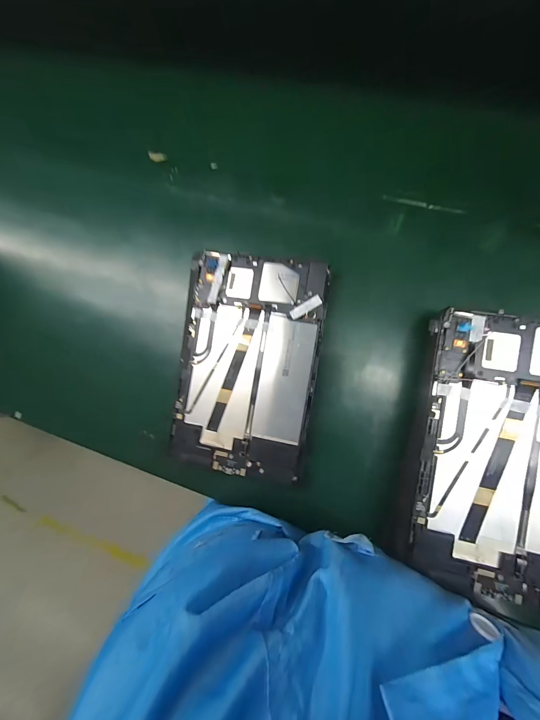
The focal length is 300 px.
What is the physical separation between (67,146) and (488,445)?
38.19 inches

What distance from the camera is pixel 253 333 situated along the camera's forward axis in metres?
0.324

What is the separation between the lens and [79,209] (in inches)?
27.49

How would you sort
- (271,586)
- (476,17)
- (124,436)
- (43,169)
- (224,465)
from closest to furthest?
(271,586)
(224,465)
(476,17)
(43,169)
(124,436)

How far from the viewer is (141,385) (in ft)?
2.972

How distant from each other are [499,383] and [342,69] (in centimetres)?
54.4

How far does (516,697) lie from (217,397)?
293 mm

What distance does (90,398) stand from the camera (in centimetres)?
70.7

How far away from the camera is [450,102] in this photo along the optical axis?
46.0 centimetres

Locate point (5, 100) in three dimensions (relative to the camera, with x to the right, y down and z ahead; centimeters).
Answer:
(-52.6, -51.7, 59.1)

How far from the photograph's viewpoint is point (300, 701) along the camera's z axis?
14.2 centimetres

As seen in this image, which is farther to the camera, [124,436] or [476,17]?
[124,436]

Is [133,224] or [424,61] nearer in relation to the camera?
[424,61]

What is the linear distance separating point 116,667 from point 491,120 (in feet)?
2.333

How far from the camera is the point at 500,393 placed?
0.843ft

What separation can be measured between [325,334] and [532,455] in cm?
20.5

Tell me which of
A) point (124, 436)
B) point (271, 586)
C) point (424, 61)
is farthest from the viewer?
point (124, 436)

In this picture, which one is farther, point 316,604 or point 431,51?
point 431,51

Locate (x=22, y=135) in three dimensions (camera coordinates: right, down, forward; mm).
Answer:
(-502, -456, 604)

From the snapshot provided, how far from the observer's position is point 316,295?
31.0 centimetres

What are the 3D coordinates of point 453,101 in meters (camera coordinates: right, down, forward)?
(0.283, -0.399, 0.458)

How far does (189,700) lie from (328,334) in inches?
10.72

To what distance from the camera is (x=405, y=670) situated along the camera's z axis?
15.6 cm
